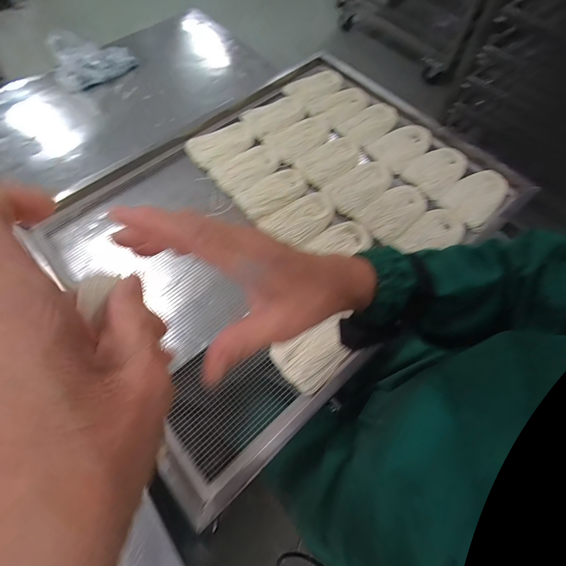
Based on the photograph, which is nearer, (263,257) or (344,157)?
(263,257)

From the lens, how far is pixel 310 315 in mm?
210

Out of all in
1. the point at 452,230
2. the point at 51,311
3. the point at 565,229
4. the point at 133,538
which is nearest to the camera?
the point at 51,311

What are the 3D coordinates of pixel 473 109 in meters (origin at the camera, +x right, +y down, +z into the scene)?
(0.748, -0.682, 1.189)

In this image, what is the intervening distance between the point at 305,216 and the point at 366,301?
0.36 m

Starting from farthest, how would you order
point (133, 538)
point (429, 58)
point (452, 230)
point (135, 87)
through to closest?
1. point (429, 58)
2. point (135, 87)
3. point (452, 230)
4. point (133, 538)

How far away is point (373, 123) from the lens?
26.95 inches

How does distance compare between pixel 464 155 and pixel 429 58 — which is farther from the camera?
pixel 429 58

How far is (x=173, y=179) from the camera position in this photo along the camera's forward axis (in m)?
0.63

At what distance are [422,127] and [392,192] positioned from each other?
0.20 m

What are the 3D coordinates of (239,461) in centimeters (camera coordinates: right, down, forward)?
(-6.0, 24.5, 41.5)

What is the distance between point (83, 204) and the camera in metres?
0.61

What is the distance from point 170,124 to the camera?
72.3cm

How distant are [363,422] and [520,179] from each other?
0.58 m

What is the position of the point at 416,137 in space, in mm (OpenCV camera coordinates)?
(296, -320, 668)

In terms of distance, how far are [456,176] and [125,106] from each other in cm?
78.8

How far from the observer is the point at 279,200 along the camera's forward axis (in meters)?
0.58

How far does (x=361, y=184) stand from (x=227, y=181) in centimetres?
26.5

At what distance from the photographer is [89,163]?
0.68 metres

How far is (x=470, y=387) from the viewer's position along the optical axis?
256 mm

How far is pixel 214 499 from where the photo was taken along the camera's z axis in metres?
0.38

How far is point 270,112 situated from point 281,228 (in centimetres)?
30.4

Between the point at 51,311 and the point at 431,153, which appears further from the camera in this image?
the point at 431,153
